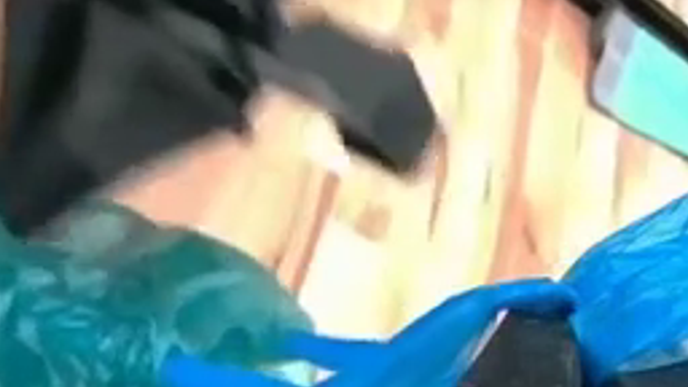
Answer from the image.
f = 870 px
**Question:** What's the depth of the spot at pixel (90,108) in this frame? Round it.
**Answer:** Close to 10 in.

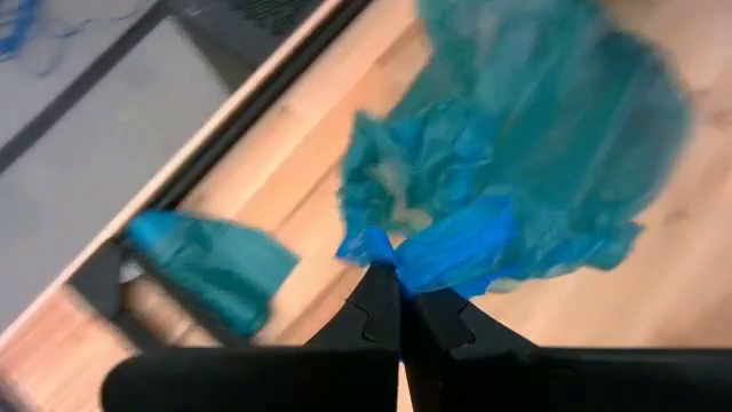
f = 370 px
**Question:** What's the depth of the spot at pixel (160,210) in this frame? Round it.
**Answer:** Close to 15 in.

